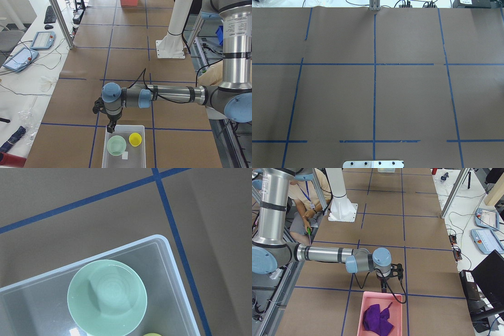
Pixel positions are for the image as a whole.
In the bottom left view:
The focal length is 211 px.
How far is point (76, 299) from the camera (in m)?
0.338
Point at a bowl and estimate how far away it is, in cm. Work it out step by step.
Pixel: (107, 298)
Endpoints: (67, 299), (147, 299)
Size in the image = 147 − 67 = 80 px
Actual size ≈ 12.3 cm
Distance from the camera = focal length × actual size / size in the image = 211 × 12.3 / 80 = 32.4 cm
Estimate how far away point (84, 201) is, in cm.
35.7
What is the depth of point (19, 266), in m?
0.364
